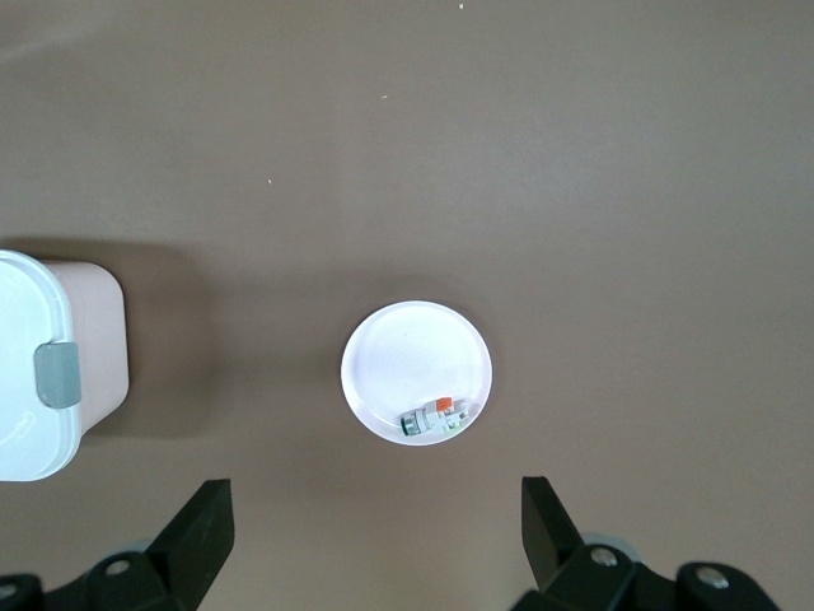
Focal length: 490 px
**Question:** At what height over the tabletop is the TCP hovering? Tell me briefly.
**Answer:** The tips are 44.7 cm up.

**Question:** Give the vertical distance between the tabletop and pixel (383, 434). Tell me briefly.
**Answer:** It's 1.6 cm up.

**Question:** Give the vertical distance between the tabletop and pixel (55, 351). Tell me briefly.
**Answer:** It's 15.4 cm up.

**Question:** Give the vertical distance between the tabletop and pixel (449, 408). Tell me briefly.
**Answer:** Its height is 2.9 cm.

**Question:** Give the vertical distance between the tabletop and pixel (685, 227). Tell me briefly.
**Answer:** It's 0.0 cm up.

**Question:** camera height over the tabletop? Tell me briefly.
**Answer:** It's 59.7 cm up.

